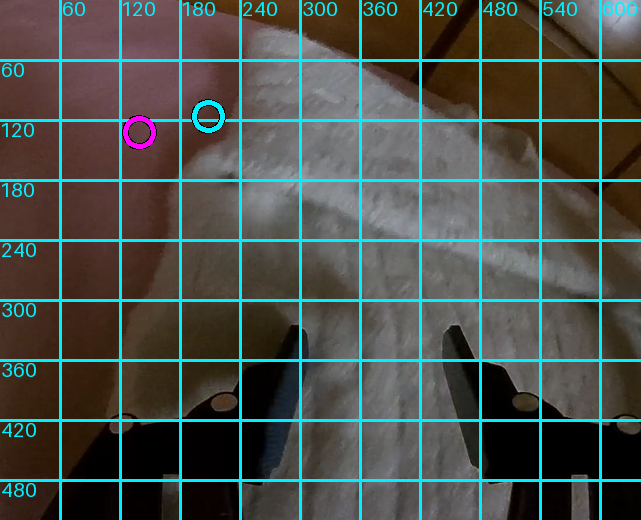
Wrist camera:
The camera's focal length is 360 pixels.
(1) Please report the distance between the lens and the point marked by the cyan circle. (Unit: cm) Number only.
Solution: 23.5
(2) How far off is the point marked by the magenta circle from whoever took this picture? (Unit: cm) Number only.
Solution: 20.4
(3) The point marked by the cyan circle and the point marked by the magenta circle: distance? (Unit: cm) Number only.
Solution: 5.3
